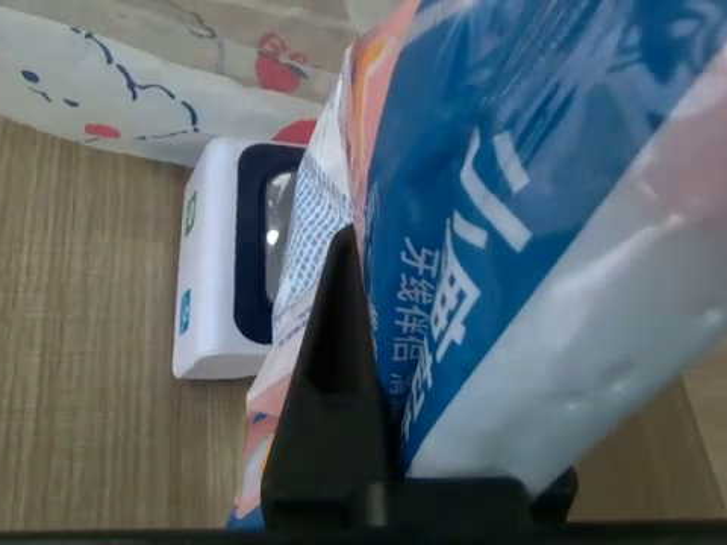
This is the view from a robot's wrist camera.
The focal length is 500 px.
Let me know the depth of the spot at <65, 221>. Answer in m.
approx. 0.201 meters
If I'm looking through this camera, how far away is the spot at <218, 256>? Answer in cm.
approx. 19.5 centimeters
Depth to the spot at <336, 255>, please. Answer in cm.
approx. 10.5 centimeters
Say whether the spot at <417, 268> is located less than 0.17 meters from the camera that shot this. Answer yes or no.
yes
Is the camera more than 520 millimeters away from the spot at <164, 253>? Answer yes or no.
no
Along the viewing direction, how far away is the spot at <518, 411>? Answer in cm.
approx. 6.2 centimeters
